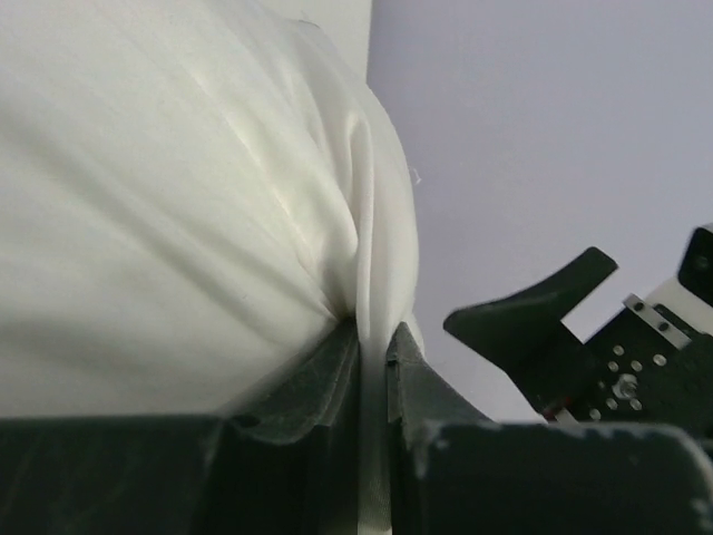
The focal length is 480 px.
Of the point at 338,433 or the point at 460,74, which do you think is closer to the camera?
the point at 338,433

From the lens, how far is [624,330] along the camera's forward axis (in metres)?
0.28

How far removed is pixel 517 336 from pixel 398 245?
181 millimetres

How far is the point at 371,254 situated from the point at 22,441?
0.353ft

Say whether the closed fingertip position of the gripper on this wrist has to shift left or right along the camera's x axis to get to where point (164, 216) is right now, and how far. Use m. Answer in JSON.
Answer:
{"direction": "left", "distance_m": 0.058}

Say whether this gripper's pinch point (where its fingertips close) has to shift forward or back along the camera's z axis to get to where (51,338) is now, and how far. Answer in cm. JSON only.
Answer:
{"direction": "back", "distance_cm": 2.5}

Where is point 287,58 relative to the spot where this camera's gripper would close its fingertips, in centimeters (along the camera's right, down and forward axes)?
(-2.8, -8.5, 0.7)

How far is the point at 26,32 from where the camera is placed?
134mm

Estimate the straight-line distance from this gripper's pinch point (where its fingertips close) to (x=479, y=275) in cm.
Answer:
59.4

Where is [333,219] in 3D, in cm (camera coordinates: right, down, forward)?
(-0.6, -1.4, 14.1)

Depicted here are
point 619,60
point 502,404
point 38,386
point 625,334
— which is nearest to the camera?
point 38,386

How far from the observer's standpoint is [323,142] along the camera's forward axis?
0.15 m

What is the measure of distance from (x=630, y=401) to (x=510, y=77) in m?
0.50

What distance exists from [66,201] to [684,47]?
2.265 ft

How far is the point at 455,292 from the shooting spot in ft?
2.41

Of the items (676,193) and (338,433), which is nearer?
(338,433)

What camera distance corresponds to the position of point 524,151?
0.65m

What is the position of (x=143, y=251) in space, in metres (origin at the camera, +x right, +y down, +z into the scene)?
(-0.056, -0.004, 0.132)

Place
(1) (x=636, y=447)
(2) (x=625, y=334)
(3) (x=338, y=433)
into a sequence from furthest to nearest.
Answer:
(2) (x=625, y=334), (3) (x=338, y=433), (1) (x=636, y=447)

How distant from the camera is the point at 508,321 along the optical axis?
11.05 inches

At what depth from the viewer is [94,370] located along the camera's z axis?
127mm

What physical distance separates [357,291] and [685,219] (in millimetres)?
646

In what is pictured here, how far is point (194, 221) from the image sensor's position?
136 millimetres

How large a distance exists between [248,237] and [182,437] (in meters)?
0.11

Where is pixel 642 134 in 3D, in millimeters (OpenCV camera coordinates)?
(372, -173, 598)

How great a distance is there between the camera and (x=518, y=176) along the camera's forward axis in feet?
2.17
